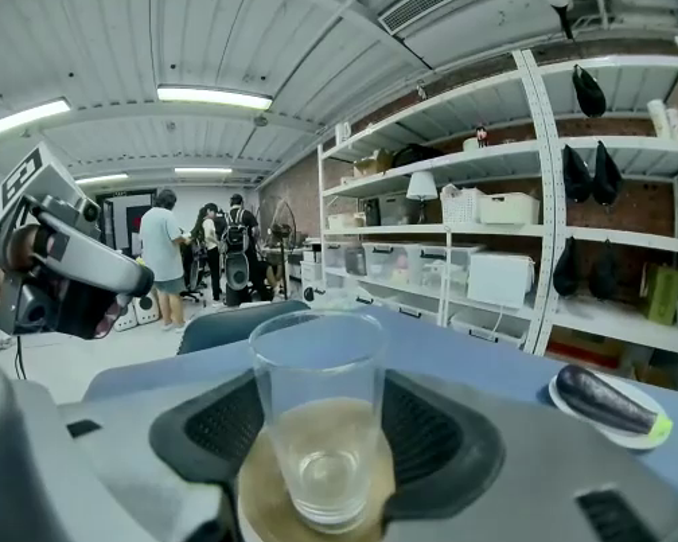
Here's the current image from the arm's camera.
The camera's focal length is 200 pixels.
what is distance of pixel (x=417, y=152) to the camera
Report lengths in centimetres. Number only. 117.6
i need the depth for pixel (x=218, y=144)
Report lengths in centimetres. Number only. 302.0
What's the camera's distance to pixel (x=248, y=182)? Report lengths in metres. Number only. 4.874
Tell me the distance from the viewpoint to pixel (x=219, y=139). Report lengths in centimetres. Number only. 283.8
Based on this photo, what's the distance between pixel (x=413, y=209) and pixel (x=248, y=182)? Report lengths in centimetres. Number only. 493.0
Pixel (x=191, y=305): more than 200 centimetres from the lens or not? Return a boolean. true
